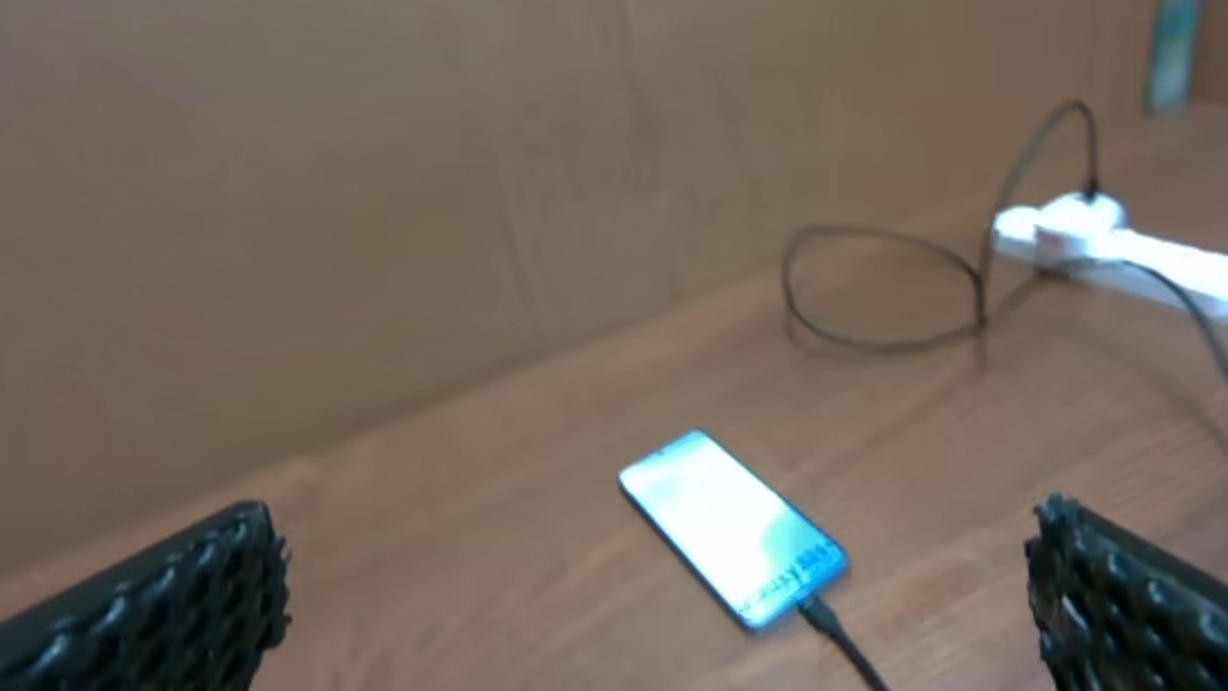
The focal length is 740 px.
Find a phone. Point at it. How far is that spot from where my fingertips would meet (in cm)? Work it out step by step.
Where the fingertips would meet: at (628, 545), depth ≈ 9.5 cm
Phone: at (735, 529), depth ≈ 45.8 cm
Forward = object depth − fingertip depth = 45.8 − 9.5 = 36.3 cm
Right of the fingertips ≈ 6.3 cm
Down from the fingertips ≈ 11.8 cm
Distance = √(forward² + right² + down²) = √(36.3² + 6.3² + 11.8²) = 38.7 cm
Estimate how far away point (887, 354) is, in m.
0.599
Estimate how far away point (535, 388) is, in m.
0.664
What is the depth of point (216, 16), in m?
0.518
